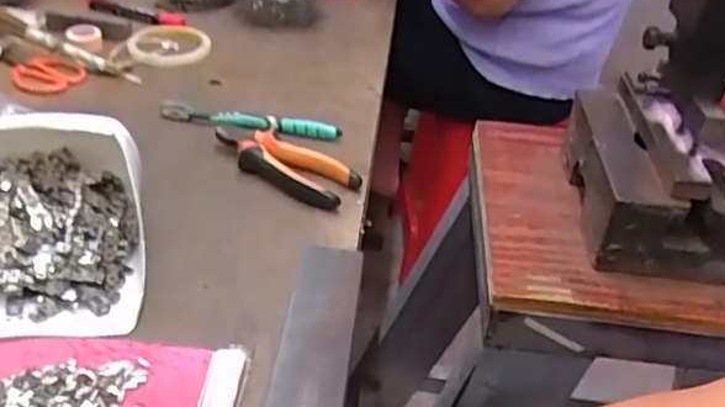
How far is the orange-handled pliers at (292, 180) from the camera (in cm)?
65.1
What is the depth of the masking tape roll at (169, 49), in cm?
84.3
